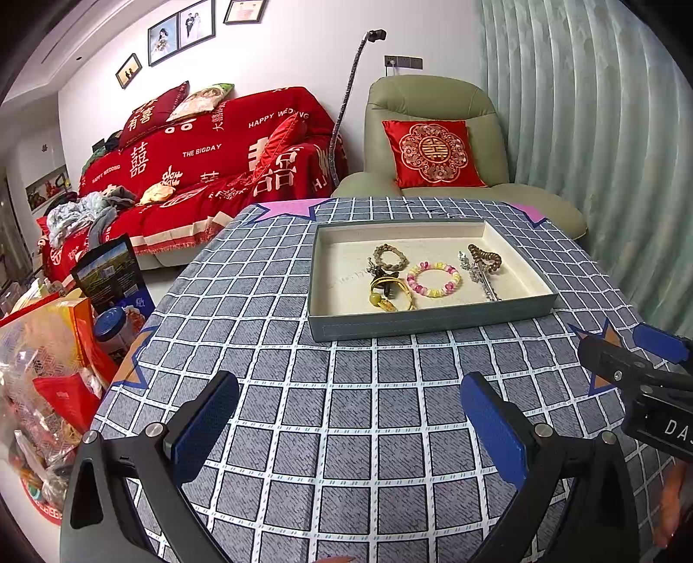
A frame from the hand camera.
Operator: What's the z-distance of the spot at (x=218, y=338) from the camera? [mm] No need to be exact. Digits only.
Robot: 271
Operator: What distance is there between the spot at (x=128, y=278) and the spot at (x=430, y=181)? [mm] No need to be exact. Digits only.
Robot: 1111
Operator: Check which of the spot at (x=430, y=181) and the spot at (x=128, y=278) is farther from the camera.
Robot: spot at (x=430, y=181)
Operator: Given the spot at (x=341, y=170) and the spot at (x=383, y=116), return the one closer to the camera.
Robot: spot at (x=383, y=116)
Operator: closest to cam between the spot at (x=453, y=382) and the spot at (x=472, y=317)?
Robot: spot at (x=453, y=382)
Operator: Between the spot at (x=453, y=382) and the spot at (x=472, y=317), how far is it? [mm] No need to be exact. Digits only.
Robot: 75
